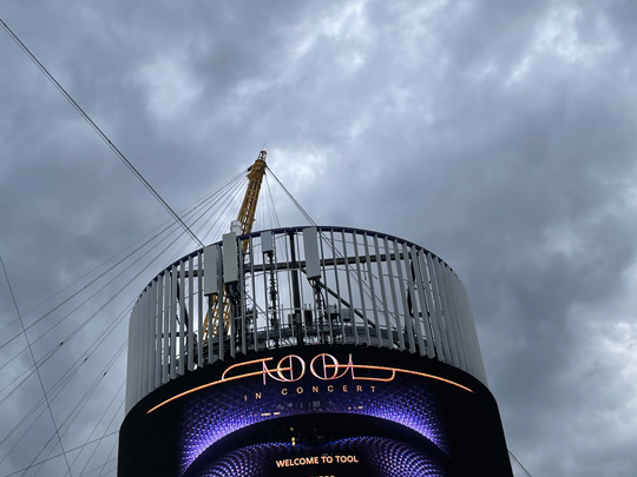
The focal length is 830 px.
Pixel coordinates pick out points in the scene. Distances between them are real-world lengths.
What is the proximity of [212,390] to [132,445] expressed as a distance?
397 centimetres

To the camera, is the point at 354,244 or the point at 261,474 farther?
the point at 354,244

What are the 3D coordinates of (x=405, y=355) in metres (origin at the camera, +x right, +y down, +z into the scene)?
(3.00, 4.10, 28.98)

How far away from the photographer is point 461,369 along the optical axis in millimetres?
30846

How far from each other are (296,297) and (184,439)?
6.40m

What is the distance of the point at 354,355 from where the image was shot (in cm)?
2824

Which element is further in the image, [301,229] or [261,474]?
[301,229]

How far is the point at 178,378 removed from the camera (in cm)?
2898

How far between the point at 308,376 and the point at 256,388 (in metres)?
1.78

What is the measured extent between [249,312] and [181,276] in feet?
12.7

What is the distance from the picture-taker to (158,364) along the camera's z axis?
100.0ft

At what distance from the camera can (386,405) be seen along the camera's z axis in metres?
27.5

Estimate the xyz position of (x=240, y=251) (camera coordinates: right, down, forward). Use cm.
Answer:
(-298, 52, 3113)

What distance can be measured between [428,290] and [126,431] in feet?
40.9

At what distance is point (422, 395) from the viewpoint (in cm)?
2825

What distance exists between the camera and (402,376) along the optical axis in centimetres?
2832

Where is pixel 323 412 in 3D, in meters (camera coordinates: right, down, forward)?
(0.16, 5.68, 26.84)

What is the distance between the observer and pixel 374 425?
88.1ft

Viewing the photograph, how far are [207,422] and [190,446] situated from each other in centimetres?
97

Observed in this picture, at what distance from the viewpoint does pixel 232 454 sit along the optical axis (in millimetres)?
26509
